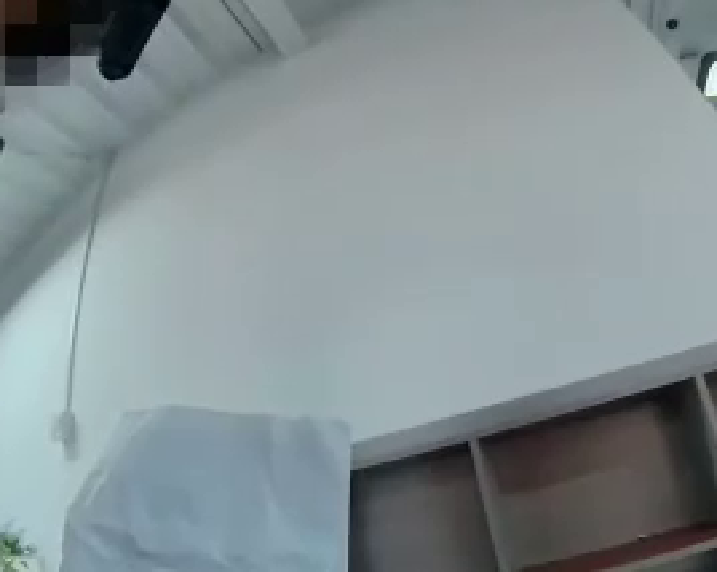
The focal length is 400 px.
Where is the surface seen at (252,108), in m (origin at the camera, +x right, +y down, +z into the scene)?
(-0.367, -0.603, 1.420)

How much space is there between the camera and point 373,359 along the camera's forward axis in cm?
76.6

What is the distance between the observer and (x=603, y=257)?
2.094ft

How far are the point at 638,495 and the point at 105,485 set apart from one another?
64.9 cm

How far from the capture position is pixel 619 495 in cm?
45.5

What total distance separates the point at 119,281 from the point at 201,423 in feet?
4.191

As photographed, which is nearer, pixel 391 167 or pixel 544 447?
pixel 544 447

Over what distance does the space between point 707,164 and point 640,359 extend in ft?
1.476

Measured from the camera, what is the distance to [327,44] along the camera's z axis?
141.0 centimetres

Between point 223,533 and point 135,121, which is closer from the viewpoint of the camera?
point 223,533

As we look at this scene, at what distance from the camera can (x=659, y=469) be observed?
0.442 meters

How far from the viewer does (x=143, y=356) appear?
114.1 cm

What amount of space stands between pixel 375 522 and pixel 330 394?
262 millimetres

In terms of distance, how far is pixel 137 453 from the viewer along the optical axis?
291mm

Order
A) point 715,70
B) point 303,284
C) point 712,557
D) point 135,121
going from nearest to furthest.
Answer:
point 712,557
point 303,284
point 715,70
point 135,121

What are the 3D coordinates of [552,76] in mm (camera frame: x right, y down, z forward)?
(429, -532, 895)

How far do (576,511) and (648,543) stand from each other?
0.123 metres

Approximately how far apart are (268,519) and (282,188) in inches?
38.39

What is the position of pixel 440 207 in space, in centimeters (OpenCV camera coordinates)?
(16.4, -16.8, 85.2)

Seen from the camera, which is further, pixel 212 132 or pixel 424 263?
pixel 212 132

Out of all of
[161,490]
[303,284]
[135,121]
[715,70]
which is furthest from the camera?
[135,121]

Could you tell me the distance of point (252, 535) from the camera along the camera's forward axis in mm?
248

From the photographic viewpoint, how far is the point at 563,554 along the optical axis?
454 mm
